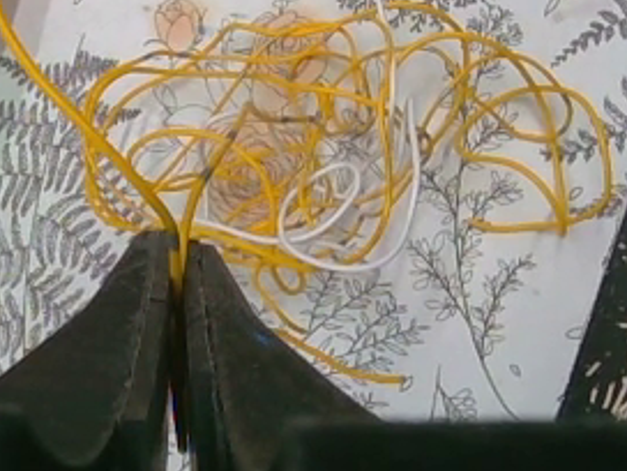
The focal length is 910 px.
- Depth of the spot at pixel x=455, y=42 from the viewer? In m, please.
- About 0.295 m.
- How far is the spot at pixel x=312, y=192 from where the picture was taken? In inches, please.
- About 11.9 in.
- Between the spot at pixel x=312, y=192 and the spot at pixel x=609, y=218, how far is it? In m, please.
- About 0.092 m.
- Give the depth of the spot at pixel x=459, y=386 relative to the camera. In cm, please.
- About 29.9 cm.
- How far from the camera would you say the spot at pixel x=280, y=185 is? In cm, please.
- About 30.2 cm.
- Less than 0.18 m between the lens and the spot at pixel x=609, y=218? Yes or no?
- No.
